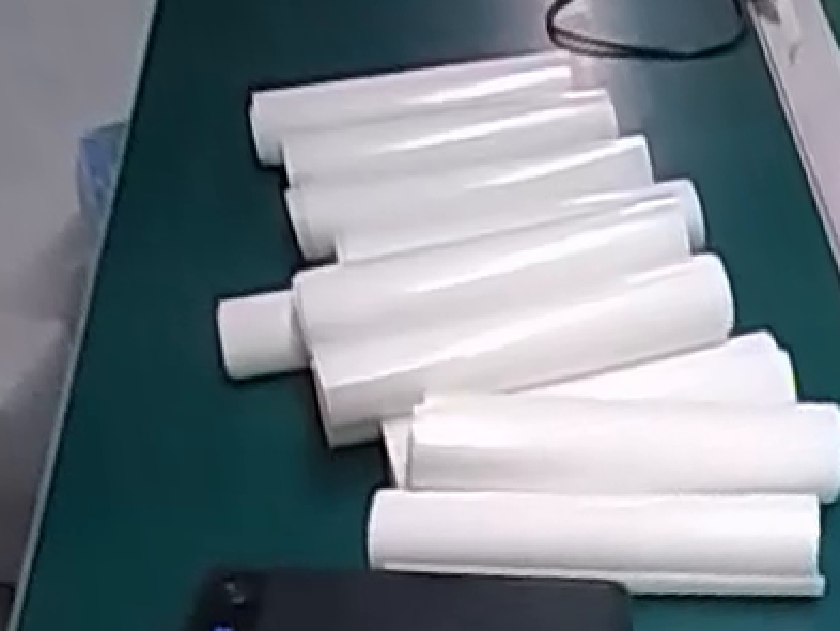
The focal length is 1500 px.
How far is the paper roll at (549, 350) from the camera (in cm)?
58.6
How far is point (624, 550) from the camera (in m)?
0.532
